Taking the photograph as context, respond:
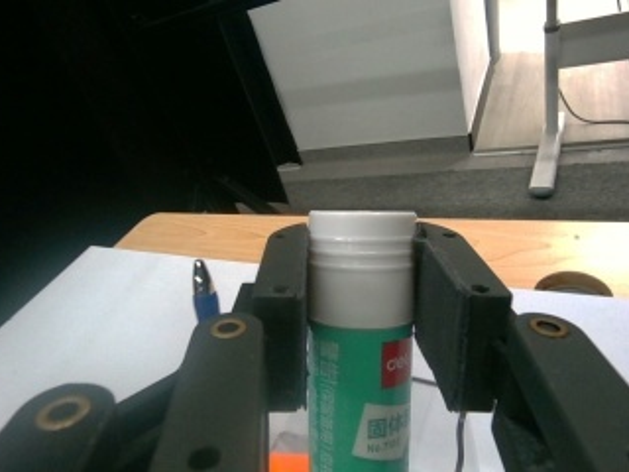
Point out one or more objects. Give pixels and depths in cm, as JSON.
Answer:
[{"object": "glue stick", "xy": [360, 392], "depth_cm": 8.8}, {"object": "white cap", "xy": [360, 258], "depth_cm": 9.1}]

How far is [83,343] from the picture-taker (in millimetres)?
411

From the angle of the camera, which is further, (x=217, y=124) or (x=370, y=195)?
(x=370, y=195)

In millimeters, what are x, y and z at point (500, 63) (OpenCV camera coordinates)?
(963, -892, 2181)

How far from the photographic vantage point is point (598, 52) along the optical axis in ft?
4.204

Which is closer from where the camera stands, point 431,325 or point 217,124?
point 431,325

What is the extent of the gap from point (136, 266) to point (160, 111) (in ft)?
3.354

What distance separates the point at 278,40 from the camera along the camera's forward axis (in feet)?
5.479

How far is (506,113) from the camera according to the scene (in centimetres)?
177.5

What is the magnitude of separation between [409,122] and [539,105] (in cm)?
55.9

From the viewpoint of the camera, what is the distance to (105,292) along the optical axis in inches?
18.44

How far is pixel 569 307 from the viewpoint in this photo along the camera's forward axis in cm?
27.0

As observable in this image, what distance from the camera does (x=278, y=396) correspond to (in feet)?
0.251

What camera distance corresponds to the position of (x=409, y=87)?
1597 mm

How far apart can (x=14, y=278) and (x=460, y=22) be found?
1593mm

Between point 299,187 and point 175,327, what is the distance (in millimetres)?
1455

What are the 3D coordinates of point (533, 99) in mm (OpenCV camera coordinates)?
(933, -582, 1789)

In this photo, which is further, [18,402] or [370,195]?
[370,195]
